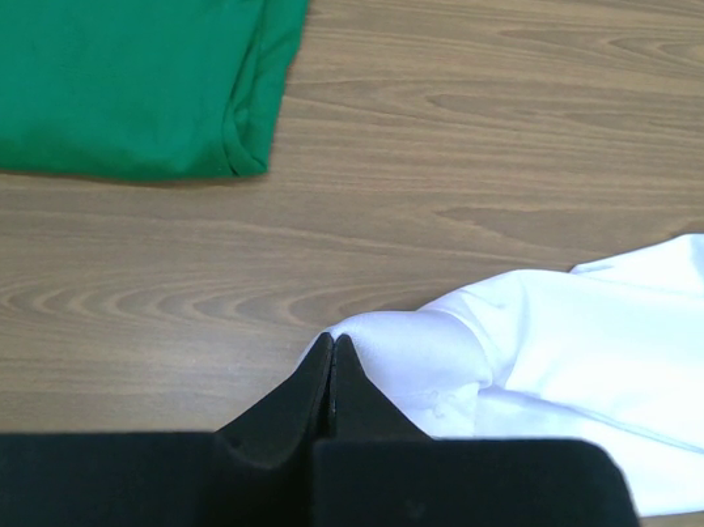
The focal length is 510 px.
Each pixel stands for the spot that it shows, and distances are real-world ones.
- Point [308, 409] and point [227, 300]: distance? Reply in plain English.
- Measured in 3D, the distance from point [308, 409] to point [227, 300] is 266mm.
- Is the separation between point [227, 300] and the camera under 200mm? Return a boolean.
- False
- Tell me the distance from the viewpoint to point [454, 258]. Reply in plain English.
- In camera coordinates, point [454, 258] has a depth of 370mm.
